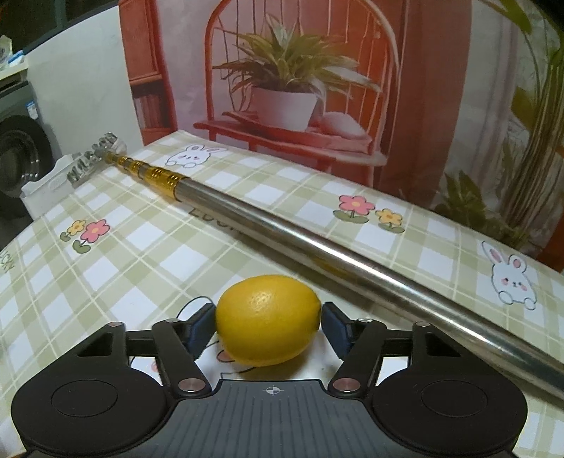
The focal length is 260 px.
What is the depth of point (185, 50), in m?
0.464
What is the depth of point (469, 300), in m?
0.179
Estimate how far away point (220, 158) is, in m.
0.373
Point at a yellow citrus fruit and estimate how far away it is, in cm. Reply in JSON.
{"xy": [267, 317], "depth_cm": 12.1}
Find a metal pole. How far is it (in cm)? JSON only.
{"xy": [384, 286], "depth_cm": 17.0}
